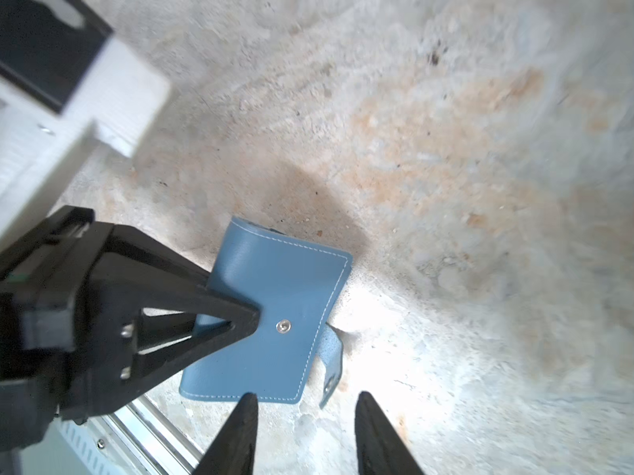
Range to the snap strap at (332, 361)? 168 mm
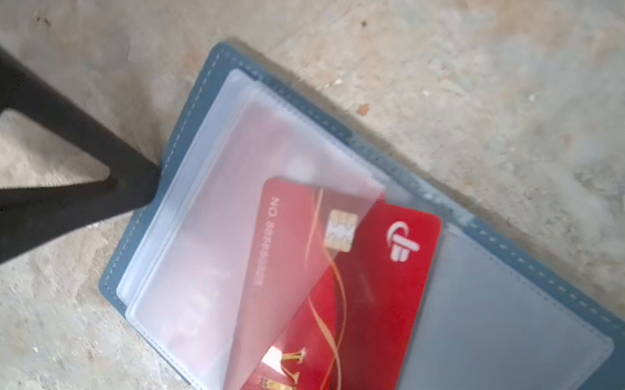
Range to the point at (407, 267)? 133 mm
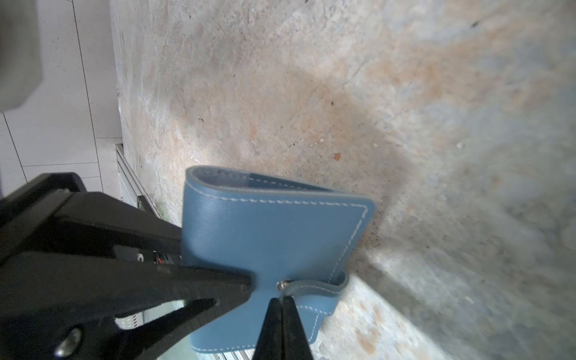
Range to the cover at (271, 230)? 80 mm
